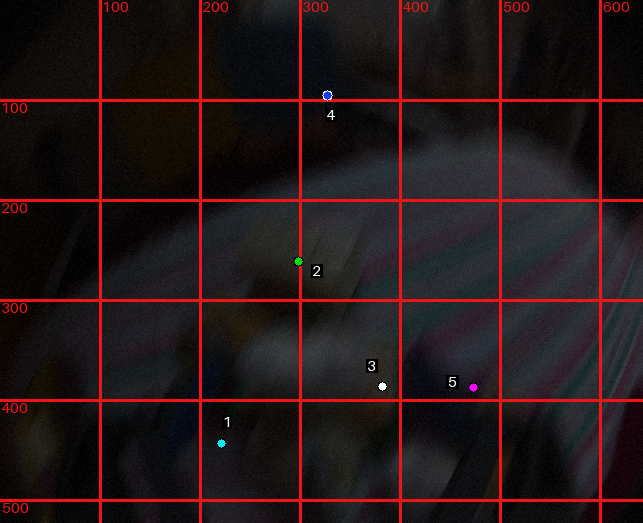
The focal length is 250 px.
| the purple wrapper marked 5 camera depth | 12.9 centimeters. |
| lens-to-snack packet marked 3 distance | 13.3 centimeters. |
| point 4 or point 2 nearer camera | Point 2. |
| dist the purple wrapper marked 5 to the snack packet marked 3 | 6.6 centimeters. |
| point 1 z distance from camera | 15.4 centimeters. |
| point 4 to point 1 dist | 88.1 centimeters. |
